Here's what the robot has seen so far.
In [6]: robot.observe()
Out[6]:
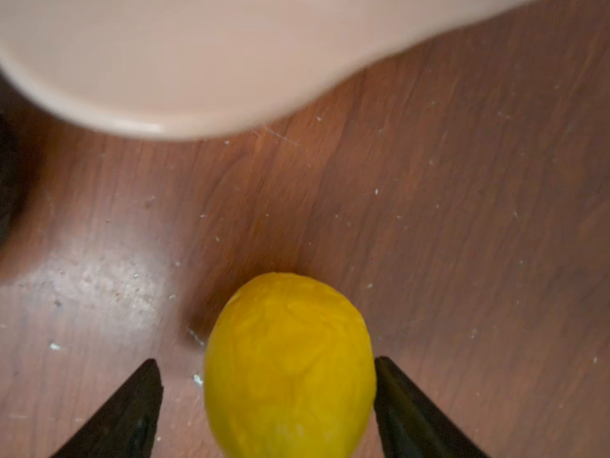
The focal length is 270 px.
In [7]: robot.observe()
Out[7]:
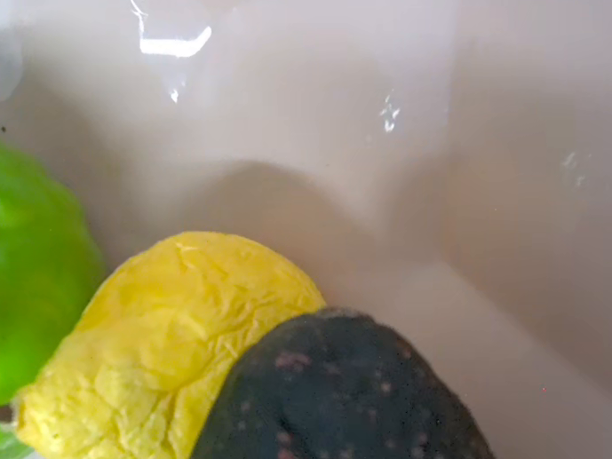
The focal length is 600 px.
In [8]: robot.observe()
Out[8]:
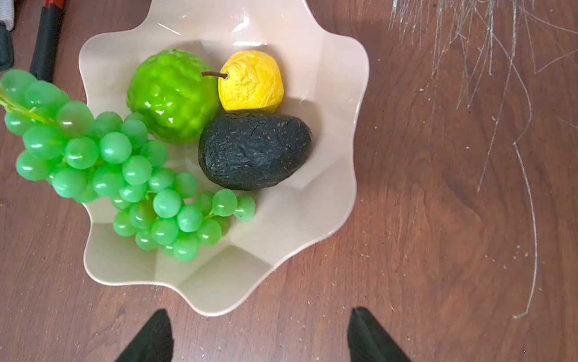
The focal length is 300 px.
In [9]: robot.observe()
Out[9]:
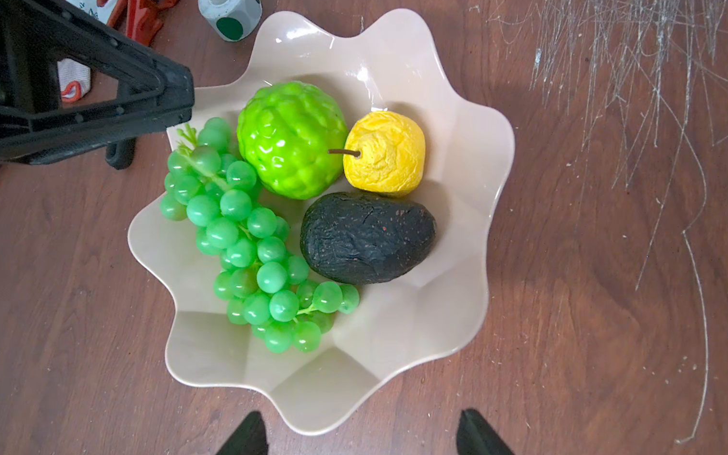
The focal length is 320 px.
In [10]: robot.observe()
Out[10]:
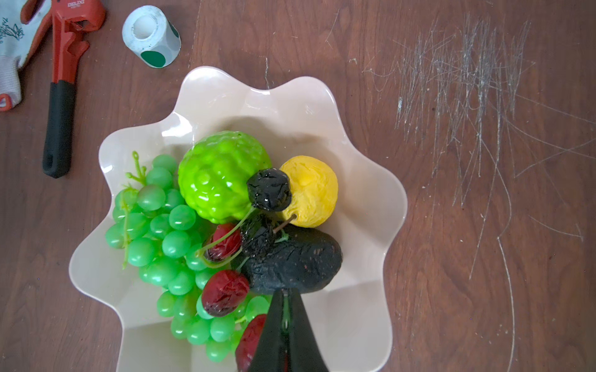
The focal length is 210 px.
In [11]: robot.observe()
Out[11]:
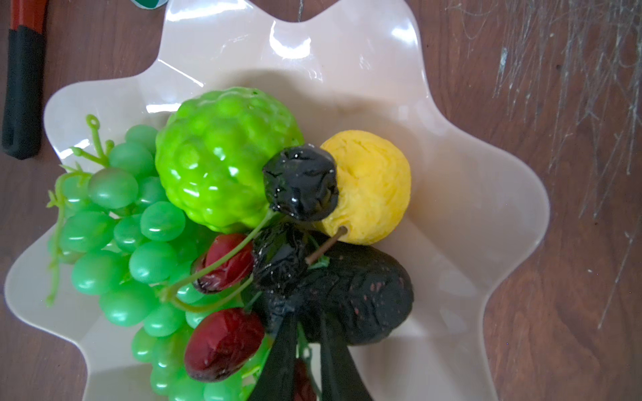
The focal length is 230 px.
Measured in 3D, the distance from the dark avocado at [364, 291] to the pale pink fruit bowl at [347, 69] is 0.104 metres.
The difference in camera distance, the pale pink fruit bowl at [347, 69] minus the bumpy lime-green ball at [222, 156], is 0.028 metres.
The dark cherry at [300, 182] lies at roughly 0.076 metres from the camera.
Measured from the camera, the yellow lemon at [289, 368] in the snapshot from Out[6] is 0.069 metres away.
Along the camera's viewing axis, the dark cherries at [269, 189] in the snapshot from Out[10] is 0.131 metres out.
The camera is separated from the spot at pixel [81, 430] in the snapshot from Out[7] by 0.097 metres.
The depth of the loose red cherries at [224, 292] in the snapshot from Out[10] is 0.133 metres.
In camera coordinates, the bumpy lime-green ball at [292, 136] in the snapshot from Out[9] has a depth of 0.197 metres.
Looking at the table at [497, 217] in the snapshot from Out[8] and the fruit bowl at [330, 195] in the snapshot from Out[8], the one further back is the table.
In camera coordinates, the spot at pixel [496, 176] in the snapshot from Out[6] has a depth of 0.120 metres.
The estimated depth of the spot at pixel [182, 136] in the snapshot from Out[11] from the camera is 0.092 metres.
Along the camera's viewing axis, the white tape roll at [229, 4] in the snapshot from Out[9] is 0.312 metres out.
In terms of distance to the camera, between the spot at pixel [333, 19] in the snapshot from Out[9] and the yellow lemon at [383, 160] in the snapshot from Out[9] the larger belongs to the spot at pixel [333, 19] in the snapshot from Out[9].
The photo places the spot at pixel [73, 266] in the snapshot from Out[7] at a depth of 0.113 metres.
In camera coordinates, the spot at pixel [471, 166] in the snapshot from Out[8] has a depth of 0.241 metres.
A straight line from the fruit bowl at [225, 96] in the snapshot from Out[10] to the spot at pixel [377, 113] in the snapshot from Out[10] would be 0.151 metres long.
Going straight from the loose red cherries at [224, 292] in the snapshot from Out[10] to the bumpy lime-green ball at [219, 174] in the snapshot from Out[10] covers 0.071 metres.
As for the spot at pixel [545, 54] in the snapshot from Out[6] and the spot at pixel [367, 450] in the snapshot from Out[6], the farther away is the spot at pixel [367, 450] in the snapshot from Out[6].
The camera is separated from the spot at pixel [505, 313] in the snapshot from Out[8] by 0.225 metres.
